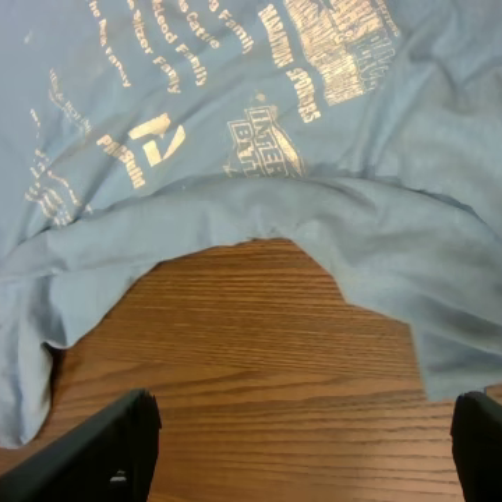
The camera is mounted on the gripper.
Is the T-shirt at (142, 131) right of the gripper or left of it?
left

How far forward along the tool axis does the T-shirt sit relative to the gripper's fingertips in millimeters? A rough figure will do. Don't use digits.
two hundred ninety millimetres

